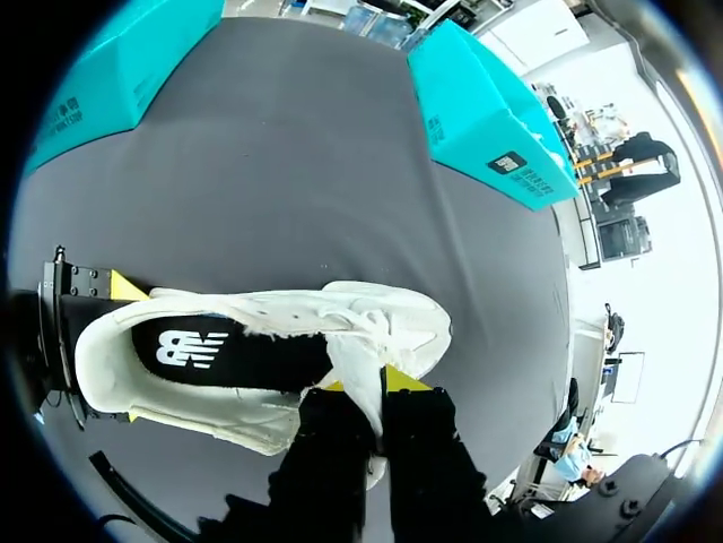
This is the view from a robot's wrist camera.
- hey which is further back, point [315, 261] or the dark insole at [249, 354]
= point [315, 261]
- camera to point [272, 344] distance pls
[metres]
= 0.153
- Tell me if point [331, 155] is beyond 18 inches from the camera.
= No
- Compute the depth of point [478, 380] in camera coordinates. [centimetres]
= 30.8
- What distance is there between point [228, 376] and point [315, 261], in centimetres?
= 12.5
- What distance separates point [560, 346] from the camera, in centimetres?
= 51.6
